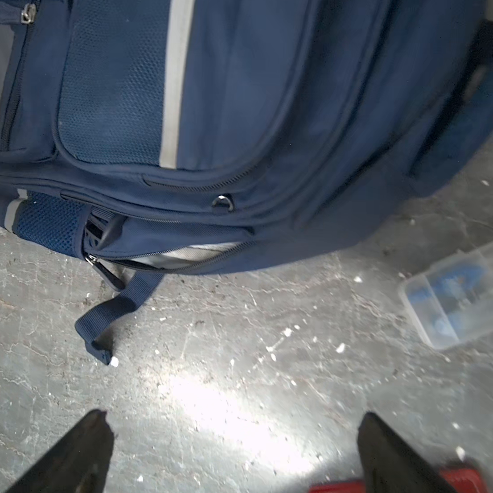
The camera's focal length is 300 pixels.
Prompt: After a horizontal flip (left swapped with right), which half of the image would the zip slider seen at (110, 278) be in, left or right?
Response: Right

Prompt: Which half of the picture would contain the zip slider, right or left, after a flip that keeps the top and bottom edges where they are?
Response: Right

